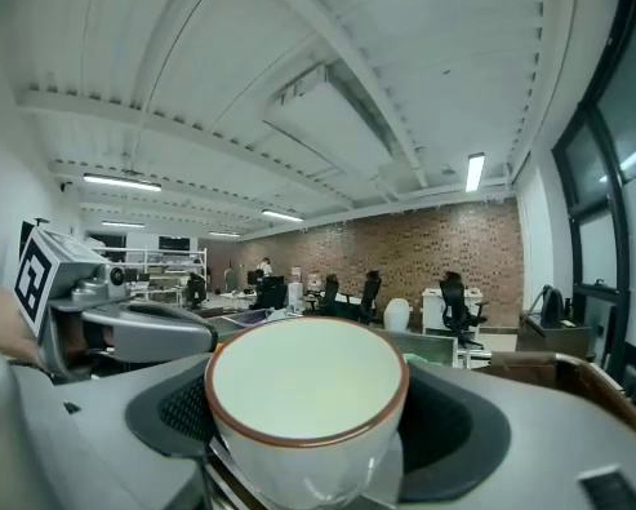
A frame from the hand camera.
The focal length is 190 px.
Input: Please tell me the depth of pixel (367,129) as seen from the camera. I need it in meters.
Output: 1.71 m.
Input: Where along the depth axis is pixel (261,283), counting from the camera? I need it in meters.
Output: 3.23 m.
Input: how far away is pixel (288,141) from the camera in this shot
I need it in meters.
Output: 2.38 m.
